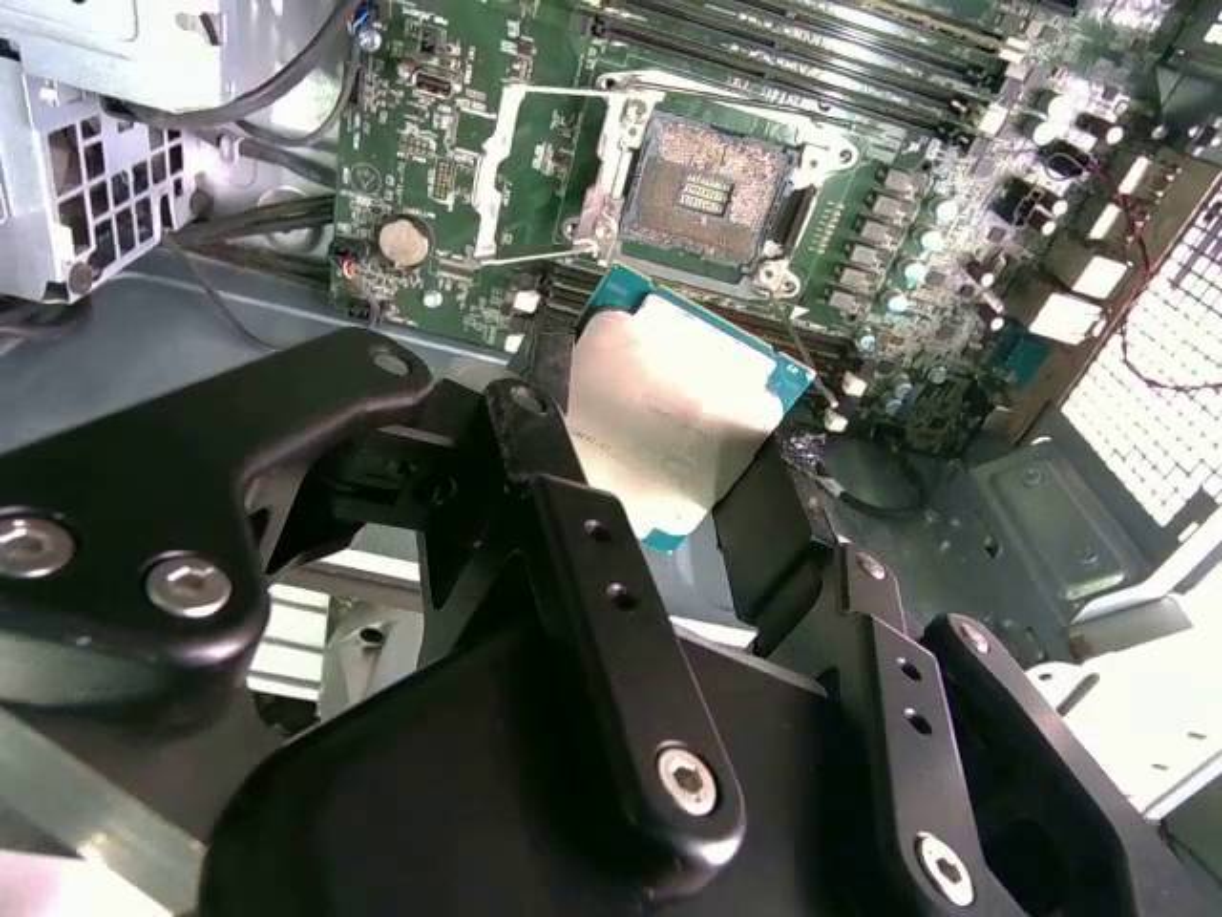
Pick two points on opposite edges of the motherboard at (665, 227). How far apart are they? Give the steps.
Actual span ~ 31.4 cm
Edges: (337, 227), (1131, 227)
Span in the image = 1131 - 337 = 794 px
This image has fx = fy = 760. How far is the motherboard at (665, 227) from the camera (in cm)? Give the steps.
Distance from the camera = focal length * actual span / span in the image = 760 * 31.4 / 794 = 30.1 cm
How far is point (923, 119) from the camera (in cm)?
28.0
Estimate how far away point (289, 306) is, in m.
0.33
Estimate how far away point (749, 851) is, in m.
0.07
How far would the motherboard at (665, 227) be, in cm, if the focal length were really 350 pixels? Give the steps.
Distance from the camera = focal length * actual span / span in the image = 350 * 31.4 / 794 = 13.8 cm
